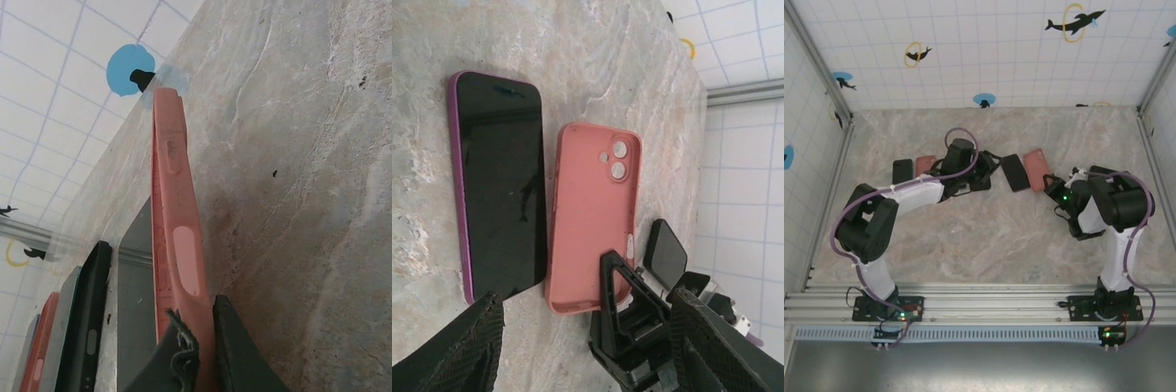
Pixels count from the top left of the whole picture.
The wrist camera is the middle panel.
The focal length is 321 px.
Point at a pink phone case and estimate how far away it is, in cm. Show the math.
Location: (592, 212)
Edge pixels: (586, 311), (599, 125)
Apparent size = √((599 − 586)² + (311 − 125)²) = 186 px
Real size ≈ 15.2 cm
Distance from the camera = focal length × real size ÷ apparent size = 321 × 15.2 ÷ 186 = 26.2 cm
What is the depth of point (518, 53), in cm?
22.8
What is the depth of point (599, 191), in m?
0.263
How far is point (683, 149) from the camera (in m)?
0.529
